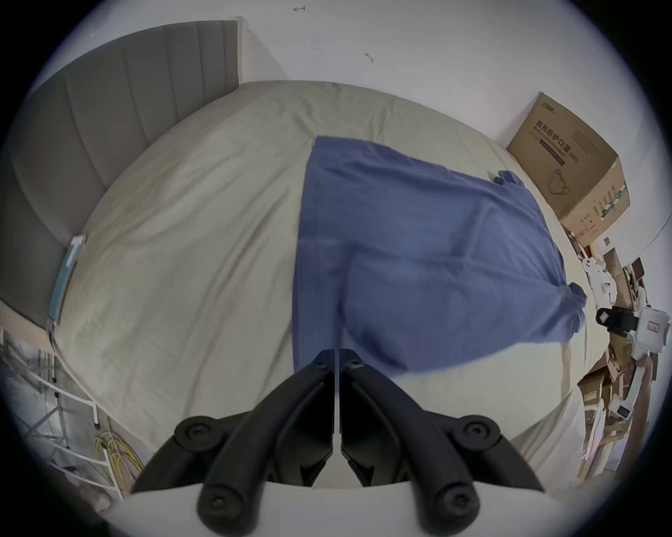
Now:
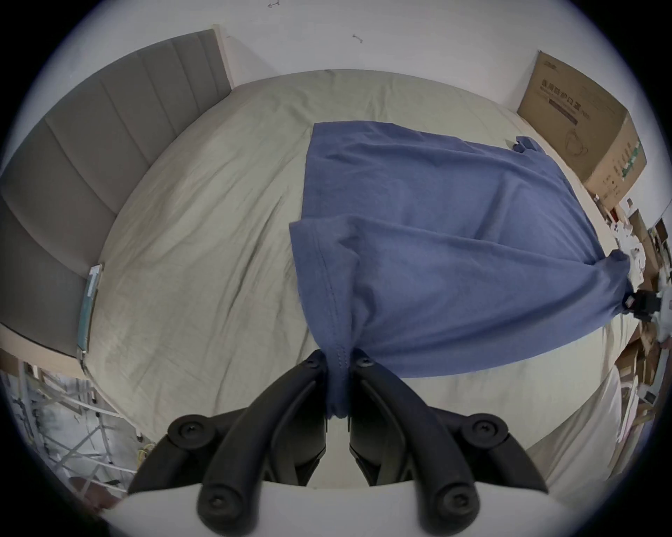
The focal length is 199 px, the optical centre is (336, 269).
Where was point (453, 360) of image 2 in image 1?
[421, 363]
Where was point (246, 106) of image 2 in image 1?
[253, 105]
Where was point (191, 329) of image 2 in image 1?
[175, 311]
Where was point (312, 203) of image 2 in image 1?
[306, 209]
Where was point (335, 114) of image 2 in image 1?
[336, 129]
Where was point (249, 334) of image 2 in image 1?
[234, 321]
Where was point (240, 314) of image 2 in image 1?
[228, 301]
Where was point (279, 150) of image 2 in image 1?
[280, 154]
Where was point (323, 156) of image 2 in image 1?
[323, 167]
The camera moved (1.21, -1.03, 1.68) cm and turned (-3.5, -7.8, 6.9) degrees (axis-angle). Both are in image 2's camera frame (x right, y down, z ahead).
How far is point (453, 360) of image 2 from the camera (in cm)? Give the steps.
In image 1: (421, 363)
Lens distortion: too large to triangulate
Depth ≈ 13.5 cm
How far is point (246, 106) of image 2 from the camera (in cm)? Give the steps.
In image 1: (253, 105)
Lens distortion: too large to triangulate
Depth ≈ 38.6 cm
